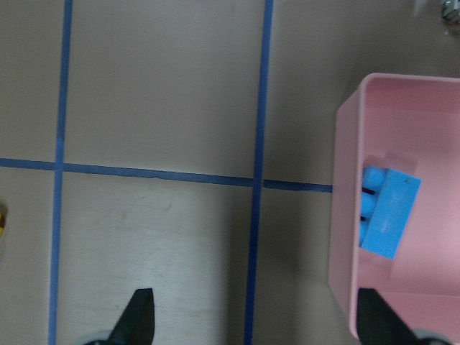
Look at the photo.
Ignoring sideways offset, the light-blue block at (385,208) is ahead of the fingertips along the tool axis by 0.208 m.
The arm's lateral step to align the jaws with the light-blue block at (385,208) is 0.157 m right.
